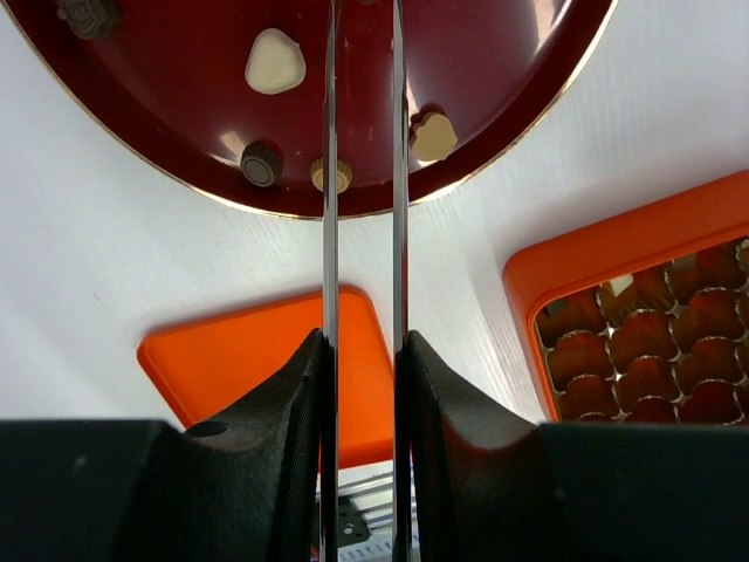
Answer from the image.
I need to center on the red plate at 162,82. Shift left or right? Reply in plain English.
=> Compared with the jaws, the red plate is off to the left.
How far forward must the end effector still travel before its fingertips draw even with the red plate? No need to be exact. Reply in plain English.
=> To be level with the red plate, the gripper must still advance 17 centimetres.
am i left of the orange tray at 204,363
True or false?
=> false
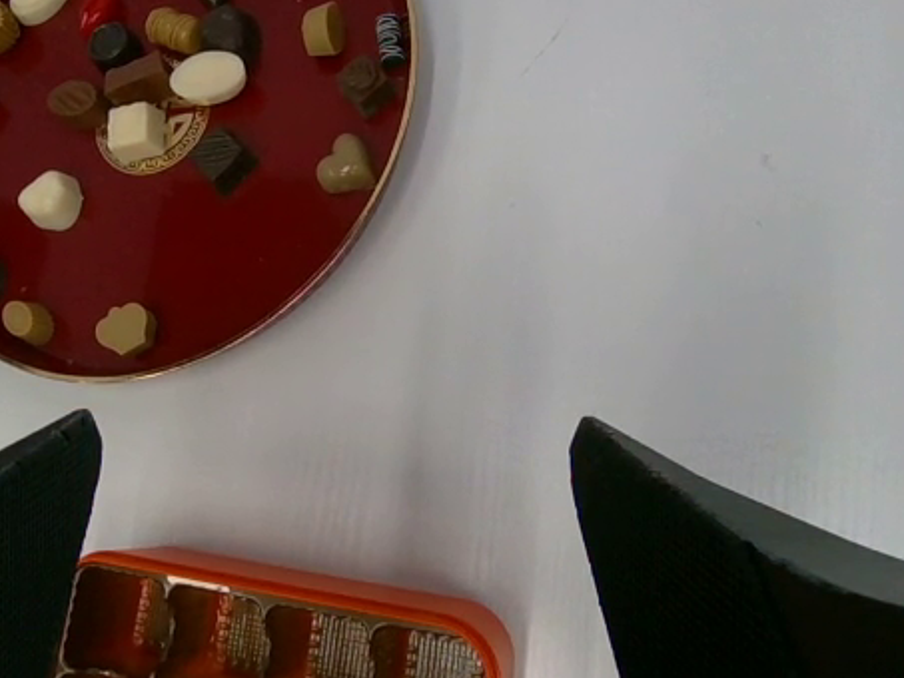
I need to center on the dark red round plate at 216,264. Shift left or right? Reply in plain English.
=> Compared with the jaws, the dark red round plate is off to the left.
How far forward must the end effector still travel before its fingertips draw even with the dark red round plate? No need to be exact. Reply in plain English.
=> To be level with the dark red round plate, the gripper must still advance 20 centimetres.
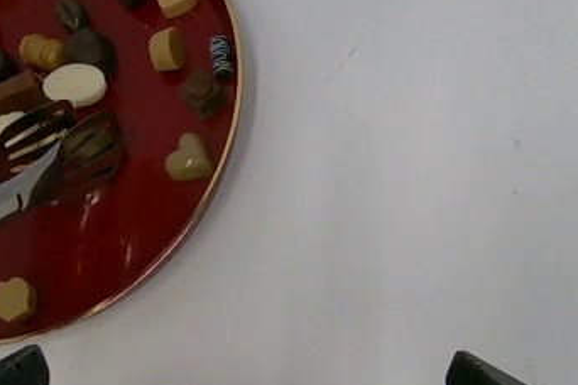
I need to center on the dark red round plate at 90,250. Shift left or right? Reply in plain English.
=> Compared with the jaws, the dark red round plate is off to the left.
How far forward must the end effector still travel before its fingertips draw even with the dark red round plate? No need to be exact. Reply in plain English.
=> To be level with the dark red round plate, the gripper must still advance 19 centimetres.
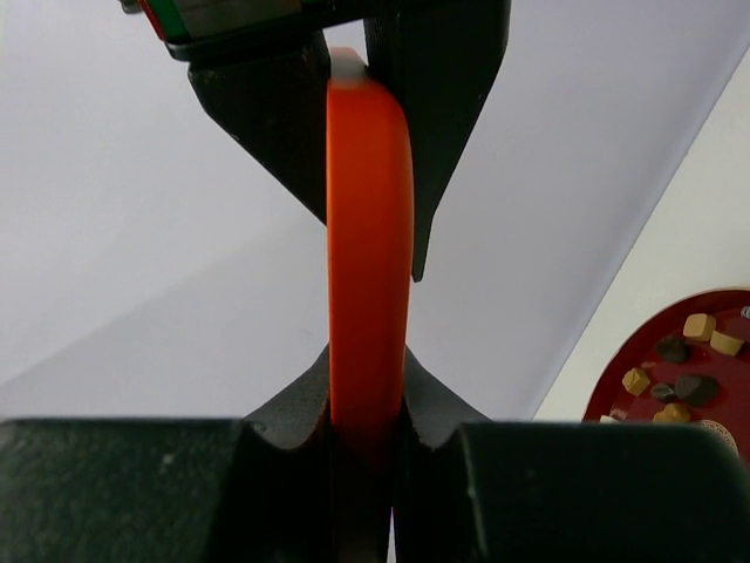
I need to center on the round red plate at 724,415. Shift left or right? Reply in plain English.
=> Compared with the jaws, the round red plate is off to the right.
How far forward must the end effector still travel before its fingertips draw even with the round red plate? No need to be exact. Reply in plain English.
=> To be level with the round red plate, the gripper must still advance 8 centimetres.
